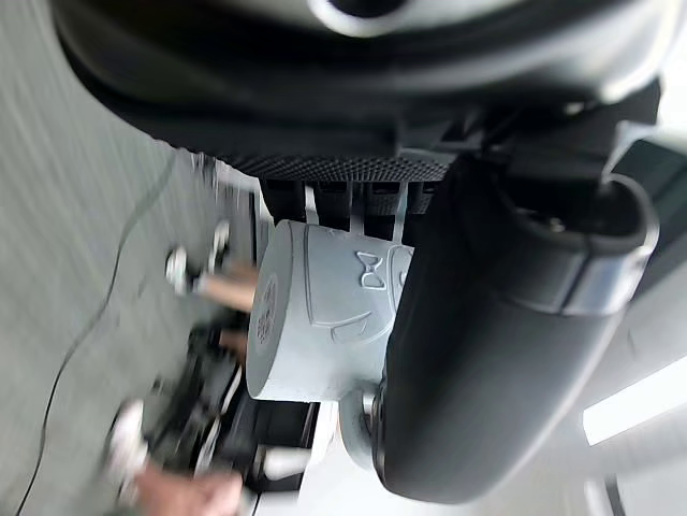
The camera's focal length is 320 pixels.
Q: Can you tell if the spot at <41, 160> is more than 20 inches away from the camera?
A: yes
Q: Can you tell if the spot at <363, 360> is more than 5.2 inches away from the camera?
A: no
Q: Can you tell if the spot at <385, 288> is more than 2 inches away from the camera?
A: yes
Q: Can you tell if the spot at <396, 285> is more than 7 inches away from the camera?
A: no
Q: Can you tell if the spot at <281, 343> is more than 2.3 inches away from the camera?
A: yes
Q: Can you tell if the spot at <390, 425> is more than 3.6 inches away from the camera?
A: no
